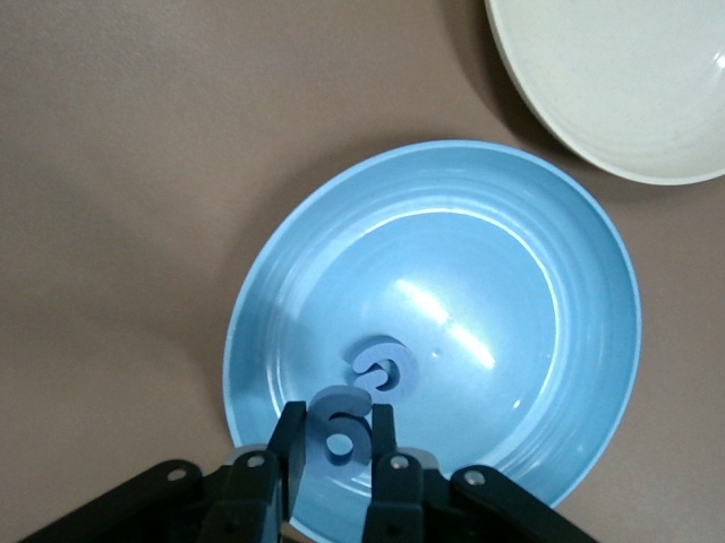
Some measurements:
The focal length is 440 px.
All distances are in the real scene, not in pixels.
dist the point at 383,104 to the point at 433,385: 13.7cm.
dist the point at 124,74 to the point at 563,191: 19.0cm.
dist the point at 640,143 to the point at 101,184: 25.0cm.
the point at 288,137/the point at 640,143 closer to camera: The point at 288,137.
